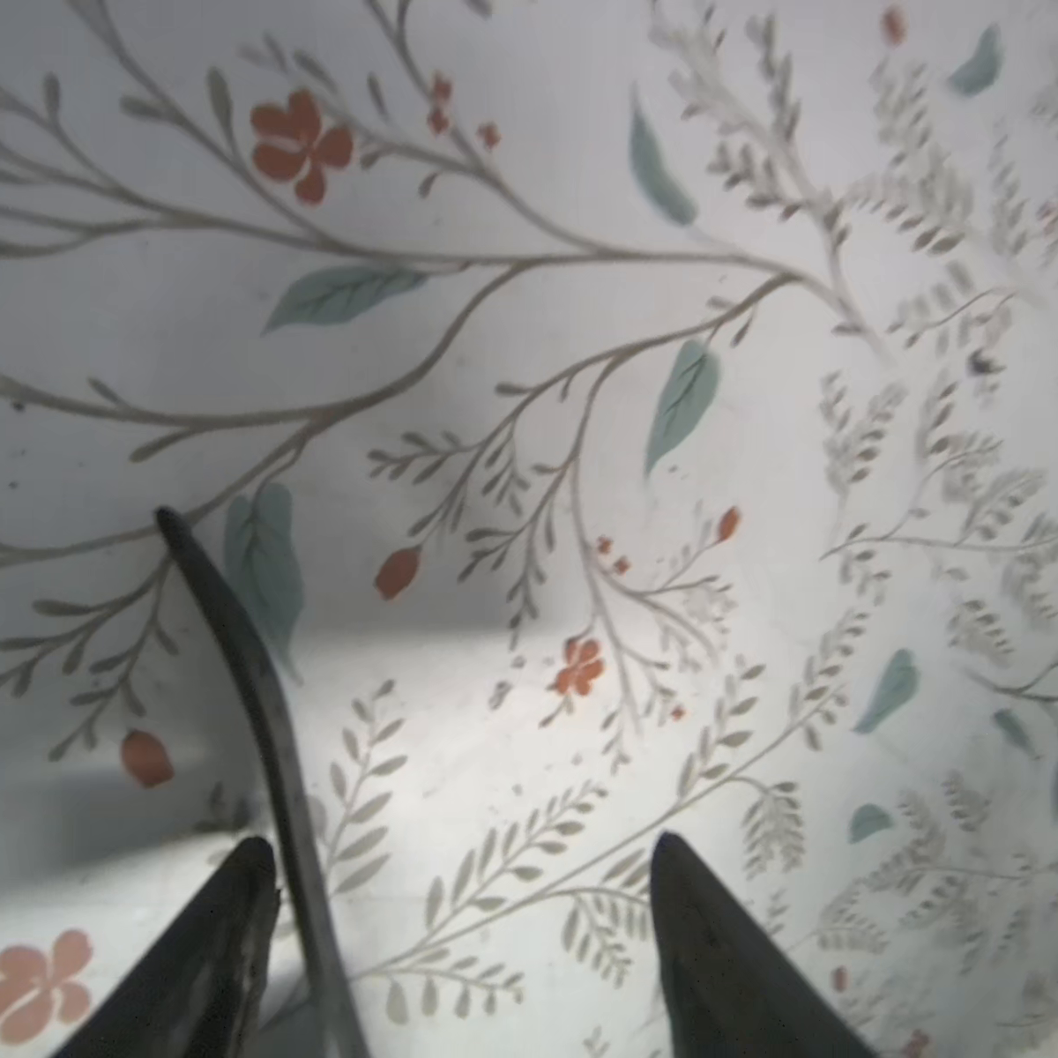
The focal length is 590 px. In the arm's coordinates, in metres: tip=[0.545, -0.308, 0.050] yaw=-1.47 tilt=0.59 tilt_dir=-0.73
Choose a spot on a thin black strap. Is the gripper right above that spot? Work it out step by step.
Thin black strap: at (242, 659)
Spot straight below the gripper: (403, 793)
Offset right in the image ≈ -0.029 m
Offset up in the image ≈ 0.029 m
Image right, in the arm's axes = (cos(yaw), sin(yaw)) = (cos(-1.47), sin(-1.47)) = (0.101, -0.995)
Image up, in the arm's axes = (-sin(yaw), cos(yaw)) = (0.995, 0.101)
Move = offset right · image right + offset up · image up = -0.029 · (0.101, -0.995) + 0.029 · (0.995, 0.101) = (0.026, 0.032) m
Target = tip + move = (0.545, -0.308) + (0.026, 0.032) = (0.571, -0.276) m
Distance to move = √(0.026² + 0.032²) = 0.041 m
Lined up (within 0.02 m)? 0.041 ≥ 0.02, so no
